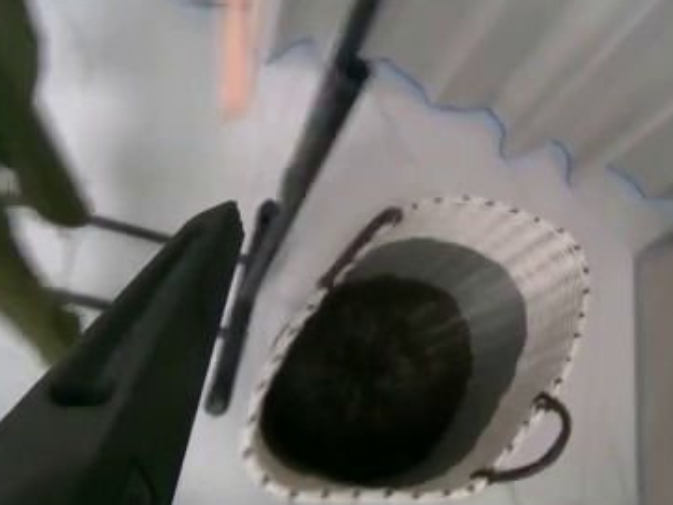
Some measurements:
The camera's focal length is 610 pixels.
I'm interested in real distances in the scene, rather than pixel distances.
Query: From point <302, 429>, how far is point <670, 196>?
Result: That's roughly 1.10 meters.
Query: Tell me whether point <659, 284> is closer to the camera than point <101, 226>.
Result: Nope.
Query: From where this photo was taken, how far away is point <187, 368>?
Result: That's 0.17 meters.
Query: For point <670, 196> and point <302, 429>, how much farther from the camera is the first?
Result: Roughly 0.39 meters farther from the camera.
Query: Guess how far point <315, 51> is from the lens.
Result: It's 1.36 meters away.
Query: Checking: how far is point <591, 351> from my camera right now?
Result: About 1.35 meters from the camera.
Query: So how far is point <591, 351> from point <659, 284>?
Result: Approximately 0.23 meters.
